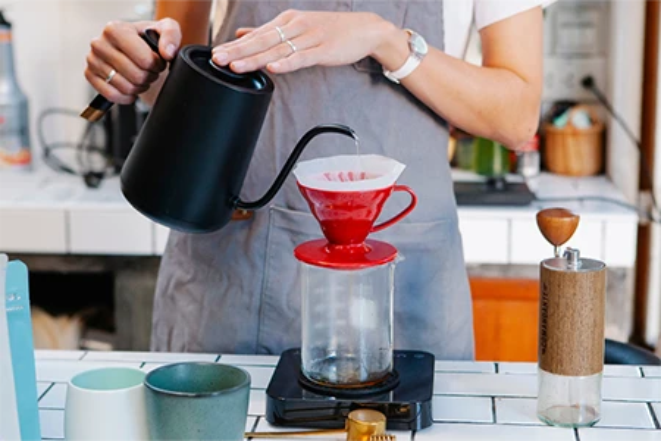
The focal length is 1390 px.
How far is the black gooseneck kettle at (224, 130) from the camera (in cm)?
140.7
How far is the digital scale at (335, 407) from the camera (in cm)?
135.3
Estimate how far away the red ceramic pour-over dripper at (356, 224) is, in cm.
135.3
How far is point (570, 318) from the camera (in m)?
1.316
